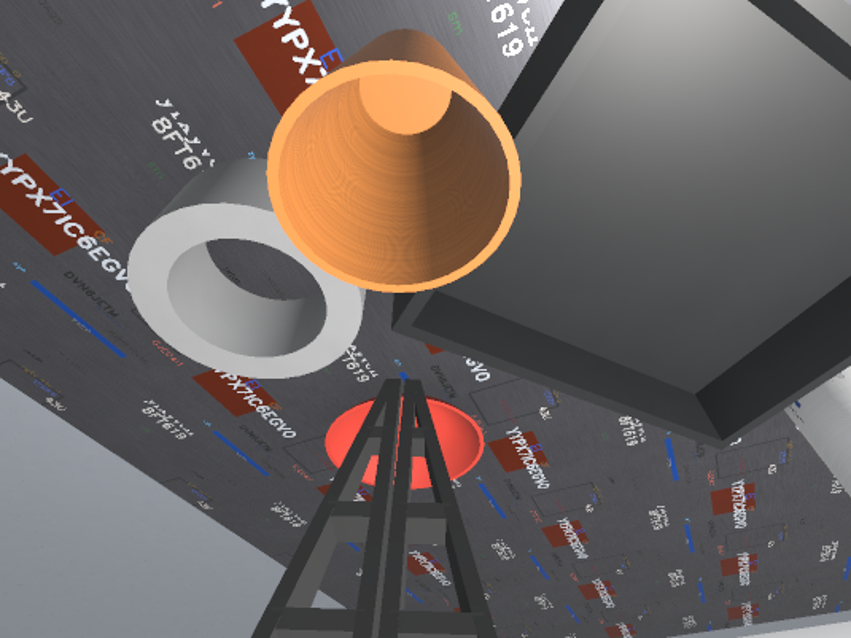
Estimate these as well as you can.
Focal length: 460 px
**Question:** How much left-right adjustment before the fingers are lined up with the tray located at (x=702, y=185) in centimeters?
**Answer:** right 14.7 centimeters

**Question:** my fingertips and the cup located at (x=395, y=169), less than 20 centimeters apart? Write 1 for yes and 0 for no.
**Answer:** 1

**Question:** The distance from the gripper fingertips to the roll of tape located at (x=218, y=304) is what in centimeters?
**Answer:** 17.6 centimeters

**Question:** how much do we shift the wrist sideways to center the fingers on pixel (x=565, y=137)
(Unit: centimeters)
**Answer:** right 7.0 centimeters

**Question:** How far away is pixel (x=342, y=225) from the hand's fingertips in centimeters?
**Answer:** 5.9 centimeters

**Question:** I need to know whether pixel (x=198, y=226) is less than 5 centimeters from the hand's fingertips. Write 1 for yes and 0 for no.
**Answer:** 0

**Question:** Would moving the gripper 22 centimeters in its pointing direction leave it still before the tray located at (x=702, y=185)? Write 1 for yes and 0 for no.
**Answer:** 0

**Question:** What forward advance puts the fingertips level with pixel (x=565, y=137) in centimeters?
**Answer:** 13.8 centimeters

